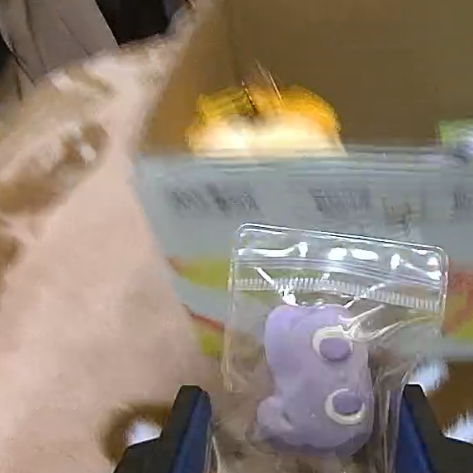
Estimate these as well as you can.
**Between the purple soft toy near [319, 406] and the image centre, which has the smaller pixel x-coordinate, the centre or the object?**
the centre

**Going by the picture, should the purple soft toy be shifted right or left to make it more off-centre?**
right

